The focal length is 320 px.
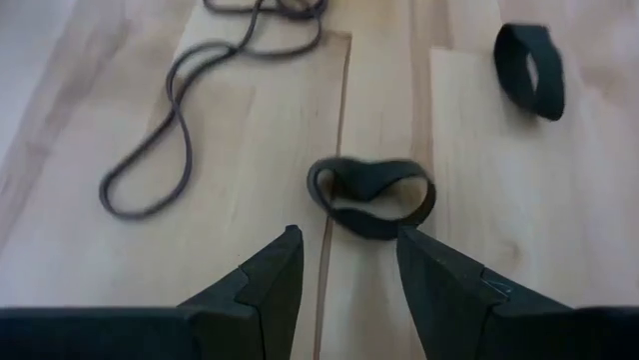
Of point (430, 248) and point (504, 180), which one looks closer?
point (430, 248)

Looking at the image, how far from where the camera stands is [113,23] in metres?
0.163

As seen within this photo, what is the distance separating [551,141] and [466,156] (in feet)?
0.156

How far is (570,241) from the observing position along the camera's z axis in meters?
0.139

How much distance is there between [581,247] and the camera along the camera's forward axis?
0.452 feet

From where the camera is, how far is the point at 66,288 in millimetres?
114

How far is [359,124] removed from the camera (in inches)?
6.01

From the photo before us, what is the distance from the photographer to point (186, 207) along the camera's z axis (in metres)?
0.129

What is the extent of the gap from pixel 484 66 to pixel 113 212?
7.56 inches

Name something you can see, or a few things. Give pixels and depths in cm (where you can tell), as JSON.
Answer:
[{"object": "thin brown band", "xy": [171, 150]}, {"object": "broad black rubber band", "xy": [371, 195]}, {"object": "counter", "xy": [250, 150], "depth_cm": 14.2}]

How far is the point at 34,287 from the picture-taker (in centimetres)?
11.3

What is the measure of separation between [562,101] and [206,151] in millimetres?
165

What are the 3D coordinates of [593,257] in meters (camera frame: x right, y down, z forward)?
(0.116, 0.032, 0.137)

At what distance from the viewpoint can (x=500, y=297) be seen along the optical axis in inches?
2.38

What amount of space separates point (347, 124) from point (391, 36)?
0.064 meters

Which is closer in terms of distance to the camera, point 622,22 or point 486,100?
point 486,100

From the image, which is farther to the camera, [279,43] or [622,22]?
[622,22]

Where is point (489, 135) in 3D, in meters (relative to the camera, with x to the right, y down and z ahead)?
(0.082, -0.023, 0.157)
